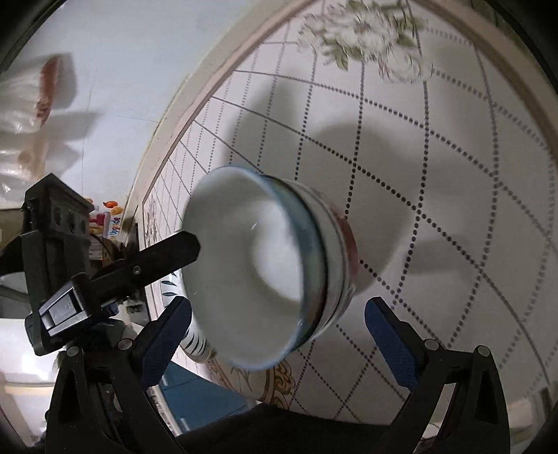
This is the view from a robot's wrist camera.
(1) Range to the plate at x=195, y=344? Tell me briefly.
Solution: Along the camera's viewing axis, the plate at x=195, y=344 is 27.2 centimetres out.
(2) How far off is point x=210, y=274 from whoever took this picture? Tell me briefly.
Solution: Measured from the camera, point x=210, y=274 is 14.7 centimetres away.
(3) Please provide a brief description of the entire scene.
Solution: A stack of round, pale dishes rests on a light surface decorated with a dotted grid and floral pattern. Black parts of a gripper are visible along the left and lower edges. The wide-angle view also takes in a cluttered background on the left.
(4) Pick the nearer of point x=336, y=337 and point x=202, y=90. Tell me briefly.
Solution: Weighing point x=336, y=337 against point x=202, y=90 for camera distance, the nearer is point x=336, y=337.
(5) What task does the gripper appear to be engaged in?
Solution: Handling stacked dishes
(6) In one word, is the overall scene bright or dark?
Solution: Bright
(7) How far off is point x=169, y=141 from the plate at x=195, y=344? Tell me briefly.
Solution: A straight line from the plate at x=195, y=344 to point x=169, y=141 would be 43.7 centimetres long.
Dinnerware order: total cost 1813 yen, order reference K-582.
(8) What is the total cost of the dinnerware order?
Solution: 1813 yen
